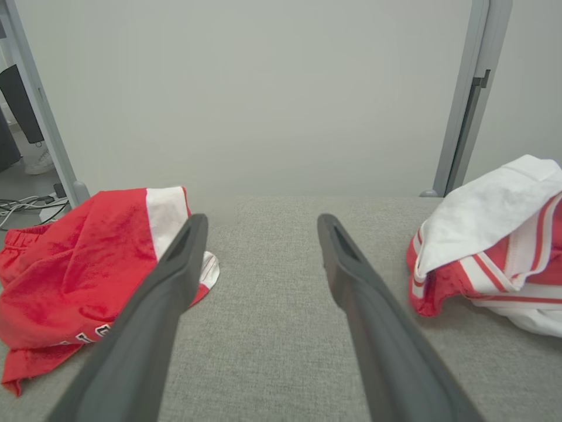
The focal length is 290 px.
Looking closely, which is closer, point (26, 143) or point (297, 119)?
point (297, 119)

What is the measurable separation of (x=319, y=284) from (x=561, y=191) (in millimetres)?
182

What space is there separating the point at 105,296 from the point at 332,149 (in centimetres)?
56.0

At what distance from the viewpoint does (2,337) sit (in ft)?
0.637

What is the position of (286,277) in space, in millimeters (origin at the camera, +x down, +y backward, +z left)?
(61, -265, -5)

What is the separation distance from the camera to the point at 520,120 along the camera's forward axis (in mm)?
584

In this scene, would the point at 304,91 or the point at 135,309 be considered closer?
the point at 135,309

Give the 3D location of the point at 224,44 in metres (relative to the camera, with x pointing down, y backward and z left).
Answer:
(-0.351, -0.587, 0.119)

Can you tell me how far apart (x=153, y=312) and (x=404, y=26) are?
2.137 feet

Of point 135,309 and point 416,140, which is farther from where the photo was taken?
point 416,140

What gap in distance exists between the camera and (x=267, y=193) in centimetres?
74.8

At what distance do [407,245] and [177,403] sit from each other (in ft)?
0.799

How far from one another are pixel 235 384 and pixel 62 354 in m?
0.127

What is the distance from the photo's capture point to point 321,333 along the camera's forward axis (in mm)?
213

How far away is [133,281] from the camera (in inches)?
8.99

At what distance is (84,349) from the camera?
20.8 cm

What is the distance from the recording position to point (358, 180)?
0.699 metres

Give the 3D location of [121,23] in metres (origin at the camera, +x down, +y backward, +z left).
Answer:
(-0.409, -0.589, 0.348)

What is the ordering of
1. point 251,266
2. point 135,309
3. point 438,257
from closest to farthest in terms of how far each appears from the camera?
1. point 135,309
2. point 438,257
3. point 251,266

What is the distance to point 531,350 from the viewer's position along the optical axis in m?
0.193

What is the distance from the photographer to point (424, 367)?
0.191 feet

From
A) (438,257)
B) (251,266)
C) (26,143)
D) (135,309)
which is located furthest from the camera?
(26,143)

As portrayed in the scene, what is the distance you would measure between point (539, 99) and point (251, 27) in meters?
0.594
